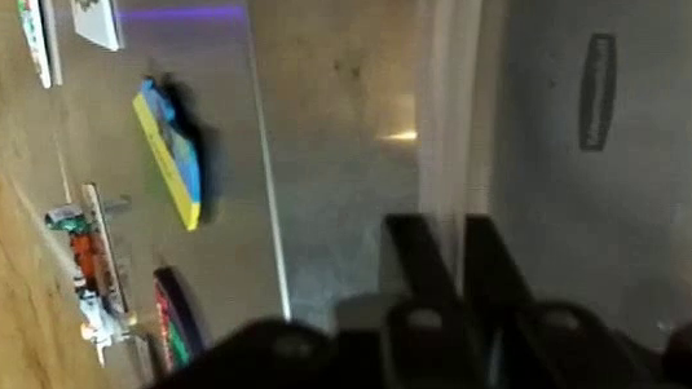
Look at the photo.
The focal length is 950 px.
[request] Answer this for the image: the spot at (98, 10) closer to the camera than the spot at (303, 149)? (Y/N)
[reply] N
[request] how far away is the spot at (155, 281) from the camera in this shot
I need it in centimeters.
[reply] 45.9
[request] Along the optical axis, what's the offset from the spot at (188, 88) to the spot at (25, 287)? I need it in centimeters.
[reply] 156.7
